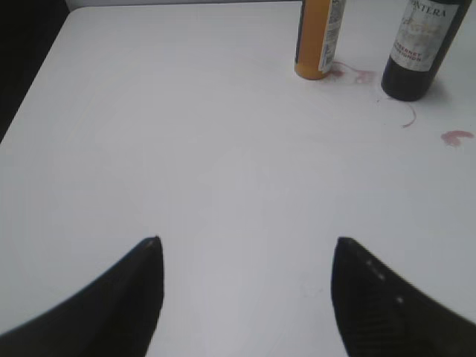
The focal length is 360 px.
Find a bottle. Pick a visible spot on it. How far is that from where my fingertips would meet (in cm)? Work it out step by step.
Where the fingertips would meet: pixel (246, 266), depth: about 12.0 cm
Bottle: pixel (430, 22), depth: about 38.3 cm
Ahead = object depth - fingertip depth = 38.3 - 12.0 = 26.3 cm
Right of the fingertips: about 19.6 cm
Down from the fingertips: about -18.3 cm
Distance = sqrt(ahead^2 + right^2 + down^2) = sqrt(26.3^2 + 19.6^2 + (-18.3)^2) = 37.6 cm
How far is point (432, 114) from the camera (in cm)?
45.2
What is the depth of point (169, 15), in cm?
61.4
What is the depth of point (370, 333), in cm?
9.1
